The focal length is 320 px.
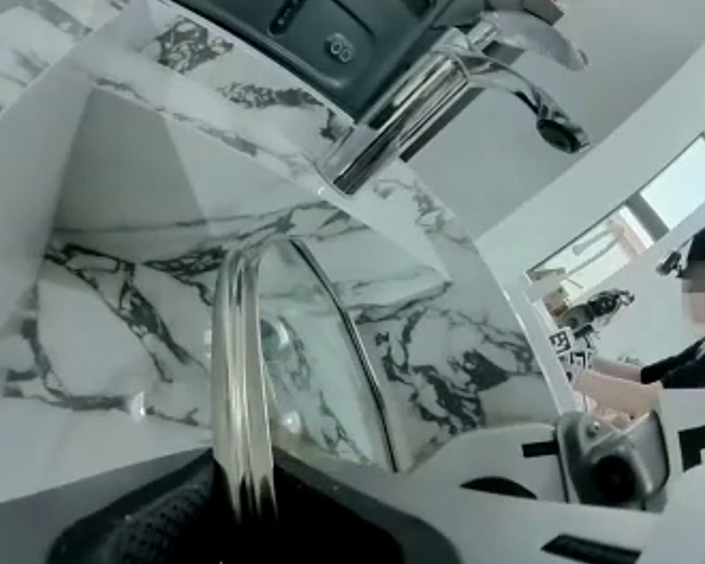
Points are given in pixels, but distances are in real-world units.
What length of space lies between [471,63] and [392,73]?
48.1 centimetres

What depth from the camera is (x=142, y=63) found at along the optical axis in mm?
165

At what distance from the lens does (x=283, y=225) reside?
24.5 cm

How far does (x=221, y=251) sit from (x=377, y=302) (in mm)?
199

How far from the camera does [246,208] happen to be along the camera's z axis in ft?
0.723

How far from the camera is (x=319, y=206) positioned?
0.240 metres

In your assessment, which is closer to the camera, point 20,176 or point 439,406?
point 20,176

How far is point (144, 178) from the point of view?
0.171 meters

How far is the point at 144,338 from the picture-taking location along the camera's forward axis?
0.640 feet

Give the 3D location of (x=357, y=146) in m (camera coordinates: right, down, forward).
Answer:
(0.008, -0.107, 0.255)

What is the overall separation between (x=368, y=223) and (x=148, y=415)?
22.5 cm

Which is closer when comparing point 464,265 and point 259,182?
point 259,182

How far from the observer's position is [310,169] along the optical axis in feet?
0.830

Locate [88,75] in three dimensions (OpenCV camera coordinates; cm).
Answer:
(-10.8, -9.7, 9.8)

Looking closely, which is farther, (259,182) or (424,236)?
(424,236)

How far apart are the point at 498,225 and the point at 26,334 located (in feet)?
1.962

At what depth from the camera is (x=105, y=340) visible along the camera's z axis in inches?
6.71
